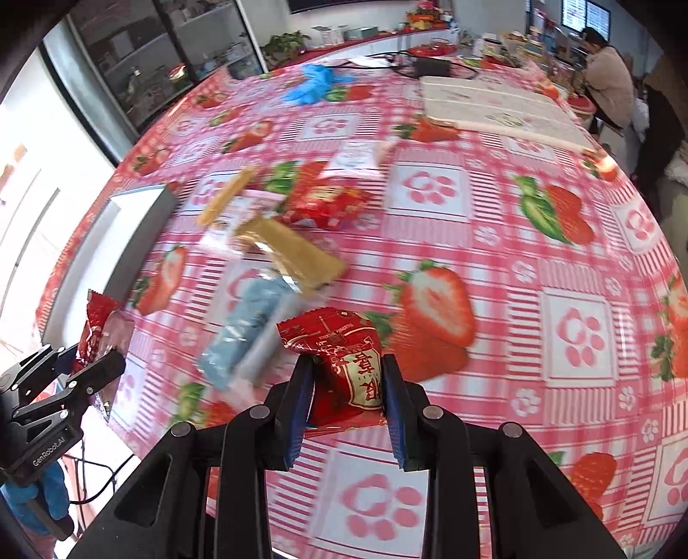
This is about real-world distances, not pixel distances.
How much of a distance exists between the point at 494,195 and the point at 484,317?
11.7 centimetres

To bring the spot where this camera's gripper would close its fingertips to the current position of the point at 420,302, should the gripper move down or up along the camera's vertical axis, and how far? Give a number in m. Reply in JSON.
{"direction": "up", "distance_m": 0.031}

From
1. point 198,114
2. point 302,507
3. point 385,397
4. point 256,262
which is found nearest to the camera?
point 385,397

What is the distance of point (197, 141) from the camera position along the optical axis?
0.372 metres

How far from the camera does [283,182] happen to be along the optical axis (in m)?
0.249

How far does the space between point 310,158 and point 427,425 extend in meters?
0.275

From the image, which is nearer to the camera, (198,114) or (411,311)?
(411,311)

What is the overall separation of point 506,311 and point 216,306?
21.7cm

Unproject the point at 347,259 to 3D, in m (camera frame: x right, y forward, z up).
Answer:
(0.000, 0.193, 0.025)

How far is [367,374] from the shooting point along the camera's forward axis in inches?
4.07

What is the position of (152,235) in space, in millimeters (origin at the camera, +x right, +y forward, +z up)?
(-233, 251, 70)

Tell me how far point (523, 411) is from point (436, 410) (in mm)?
97

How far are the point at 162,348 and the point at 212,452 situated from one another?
174 mm

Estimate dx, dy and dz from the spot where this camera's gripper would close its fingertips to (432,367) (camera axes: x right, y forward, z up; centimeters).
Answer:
(5.0, 2.0, -0.8)

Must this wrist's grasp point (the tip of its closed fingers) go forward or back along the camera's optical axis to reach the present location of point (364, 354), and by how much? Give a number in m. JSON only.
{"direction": "back", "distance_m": 0.022}

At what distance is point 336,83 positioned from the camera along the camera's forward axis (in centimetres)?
37.1

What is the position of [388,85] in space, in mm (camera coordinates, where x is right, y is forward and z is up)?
(68, 334, 343)

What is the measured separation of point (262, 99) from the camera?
402 mm

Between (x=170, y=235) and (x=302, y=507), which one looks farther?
(x=170, y=235)

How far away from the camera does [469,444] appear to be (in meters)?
0.061

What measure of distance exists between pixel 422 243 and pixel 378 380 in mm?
119

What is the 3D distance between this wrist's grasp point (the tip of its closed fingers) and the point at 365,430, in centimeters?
4.5

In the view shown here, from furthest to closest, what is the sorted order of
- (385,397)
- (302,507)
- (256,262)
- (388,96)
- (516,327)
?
(388,96) → (256,262) → (516,327) → (302,507) → (385,397)

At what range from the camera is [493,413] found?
0.129 metres

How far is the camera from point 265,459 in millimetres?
65

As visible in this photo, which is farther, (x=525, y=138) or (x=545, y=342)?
(x=525, y=138)

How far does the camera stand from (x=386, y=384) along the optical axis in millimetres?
97
